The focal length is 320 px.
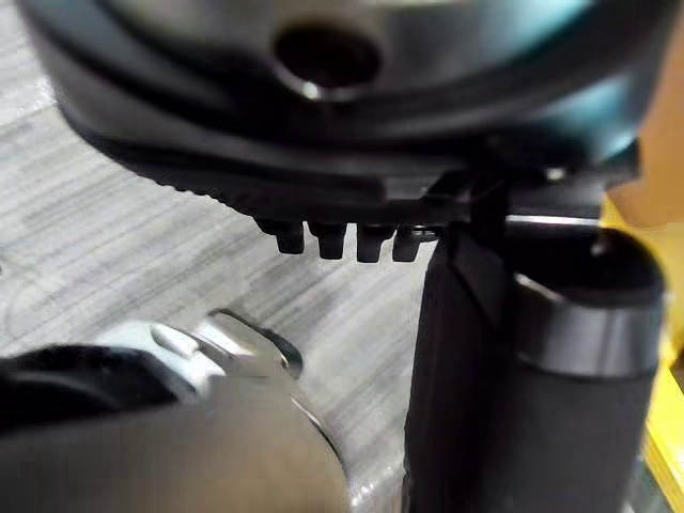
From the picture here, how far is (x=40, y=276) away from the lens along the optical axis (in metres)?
0.506

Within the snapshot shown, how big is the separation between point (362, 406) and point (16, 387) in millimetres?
588

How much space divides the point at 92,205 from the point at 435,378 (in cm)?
67.1

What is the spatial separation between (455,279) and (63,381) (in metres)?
0.128

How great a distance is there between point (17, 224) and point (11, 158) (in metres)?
0.110

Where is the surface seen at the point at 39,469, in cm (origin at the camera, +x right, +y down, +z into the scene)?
(-8.1, 5.0, 7.9)

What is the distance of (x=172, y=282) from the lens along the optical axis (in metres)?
0.551

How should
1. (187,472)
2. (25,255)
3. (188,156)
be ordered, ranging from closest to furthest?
1. (188,156)
2. (187,472)
3. (25,255)

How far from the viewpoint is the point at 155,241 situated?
550 millimetres

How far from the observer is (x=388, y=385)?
0.642 meters

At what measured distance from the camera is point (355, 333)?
2.060 ft

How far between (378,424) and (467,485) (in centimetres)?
63.7

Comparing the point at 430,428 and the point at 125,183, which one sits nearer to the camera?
the point at 430,428

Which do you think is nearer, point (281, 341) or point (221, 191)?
point (221, 191)

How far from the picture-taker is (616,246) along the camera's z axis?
4.8 centimetres

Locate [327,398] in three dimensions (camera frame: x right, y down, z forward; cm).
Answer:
(-5.7, 23.4, 60.7)

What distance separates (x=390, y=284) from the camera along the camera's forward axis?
65.2cm

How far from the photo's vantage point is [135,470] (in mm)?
96

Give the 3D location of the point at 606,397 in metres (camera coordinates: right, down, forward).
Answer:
(0.033, 0.016, 0.043)

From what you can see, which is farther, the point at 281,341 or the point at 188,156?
the point at 281,341

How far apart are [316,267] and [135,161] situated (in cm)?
55.6

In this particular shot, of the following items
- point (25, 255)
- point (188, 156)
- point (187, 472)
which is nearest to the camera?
point (188, 156)

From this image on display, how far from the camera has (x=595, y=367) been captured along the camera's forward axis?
0.137ft
